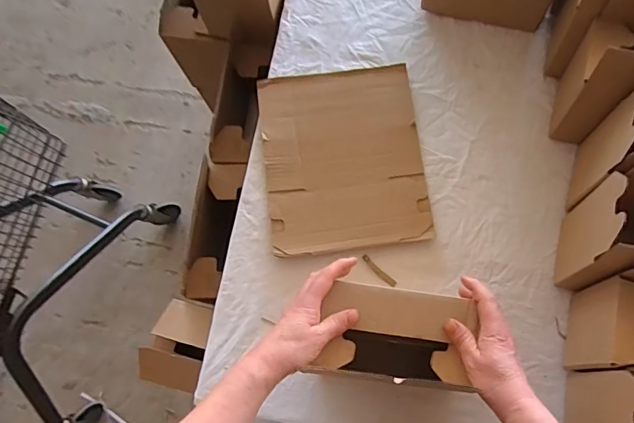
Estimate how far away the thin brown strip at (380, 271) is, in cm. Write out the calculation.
Opposite edges: (361, 255), (395, 286)
Actual size: about 6.7 cm
Size in the image = sqrt((395 - 361)^2 + (286 - 255)^2) = 46 px
Focal length: about 440 px
Depth = focal length * actual size / size in the image = 440 * 6.7 / 46 = 64.1 cm
